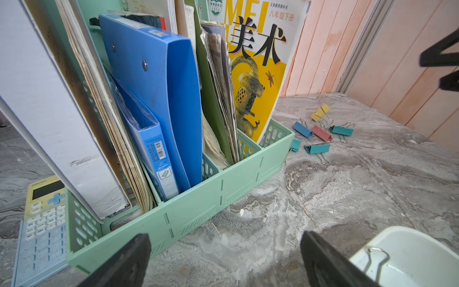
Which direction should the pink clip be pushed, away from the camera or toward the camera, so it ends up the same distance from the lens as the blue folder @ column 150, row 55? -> Toward the camera
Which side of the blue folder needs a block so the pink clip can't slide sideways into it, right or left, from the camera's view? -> Right
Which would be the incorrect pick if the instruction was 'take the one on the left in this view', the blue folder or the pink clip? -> The pink clip
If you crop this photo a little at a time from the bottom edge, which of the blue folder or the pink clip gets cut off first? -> The pink clip
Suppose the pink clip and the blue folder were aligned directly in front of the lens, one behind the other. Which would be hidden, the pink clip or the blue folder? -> The pink clip
